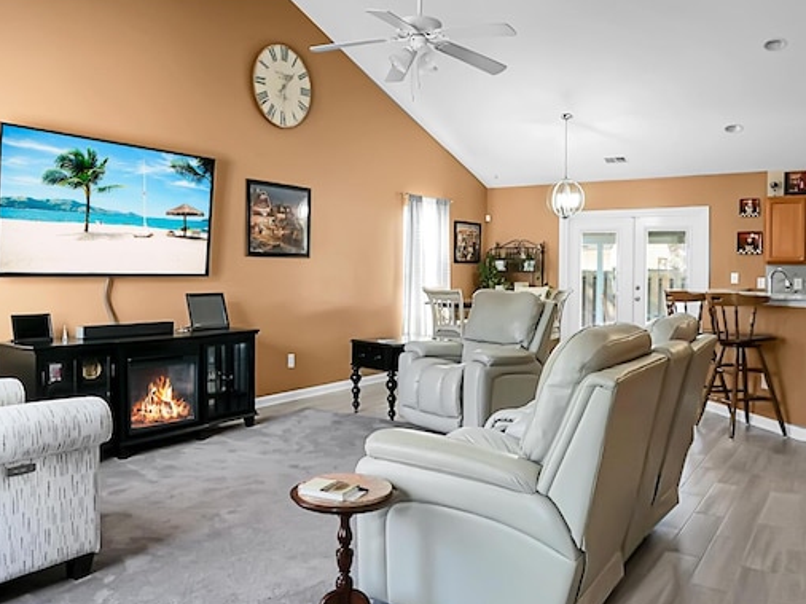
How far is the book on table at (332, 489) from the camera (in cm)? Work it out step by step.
Opposite edges: (298, 486), (366, 494)
True size ≈ 21.8 cm
Size in the image = sqrt((366 - 298)^2 + (494 - 486)^2) = 68 px
Focal length ≈ 660 px
Depth = focal length * true size / size in the image = 660 * 21.8 / 68 = 211.6 cm
